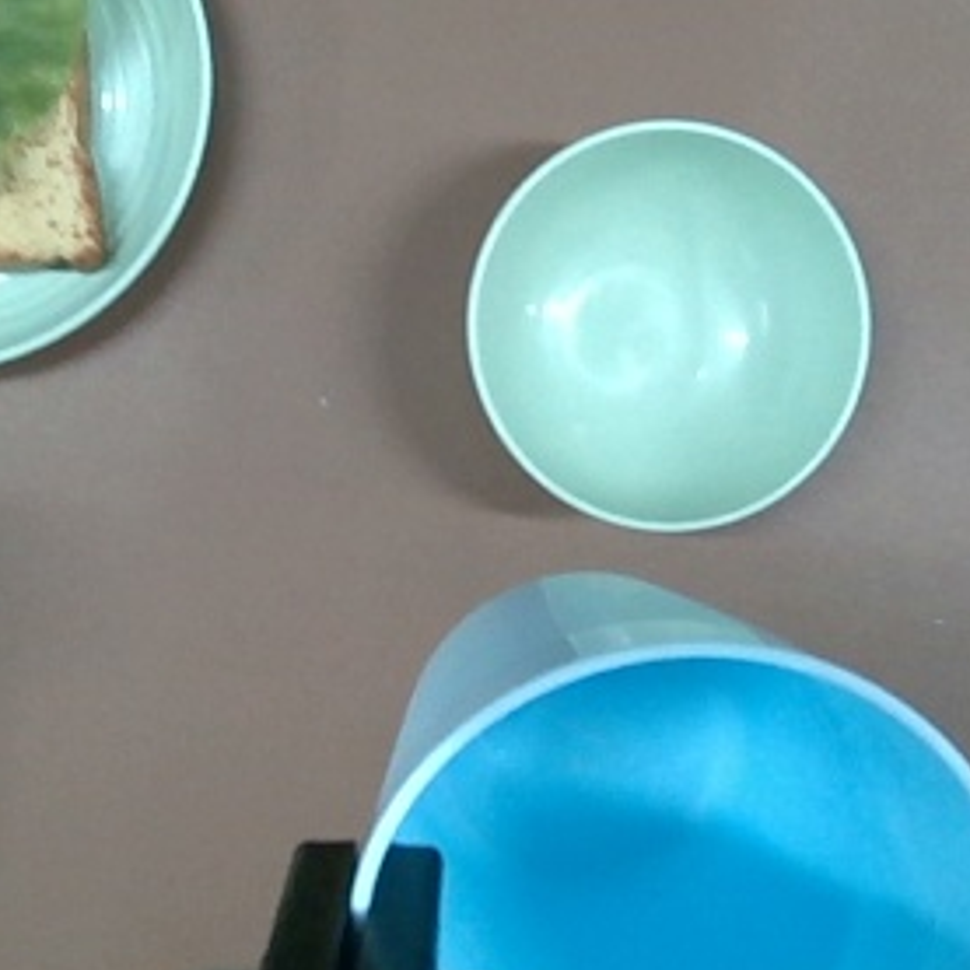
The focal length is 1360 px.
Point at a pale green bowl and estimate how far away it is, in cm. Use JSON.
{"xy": [667, 288], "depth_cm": 48.7}
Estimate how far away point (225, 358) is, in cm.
48.6
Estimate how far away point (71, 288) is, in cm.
46.9
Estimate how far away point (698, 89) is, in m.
0.500
